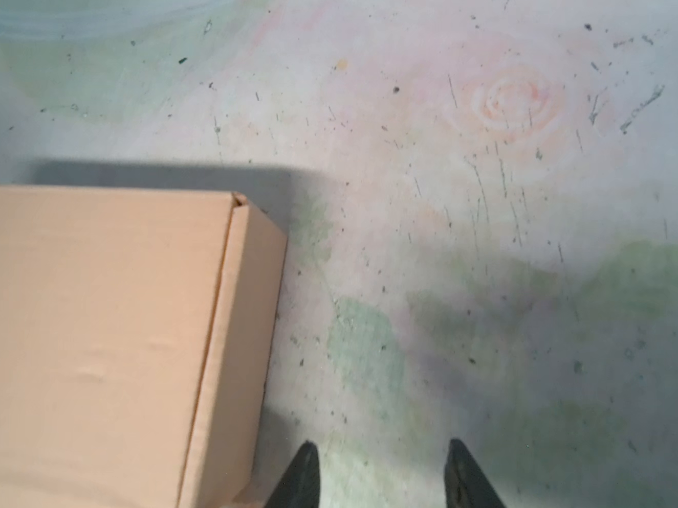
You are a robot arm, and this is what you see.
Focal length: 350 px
- Move the jaws to point at the box at (77, 313): how far each way? Reply in plain English.
- I'd say 10.9 cm left and 1.4 cm up.
- How deep is the box at (77, 313) relative to the fingertips, in the gripper's pointing direction? Reply in plain English.
- 4.6 cm in the pointing direction.
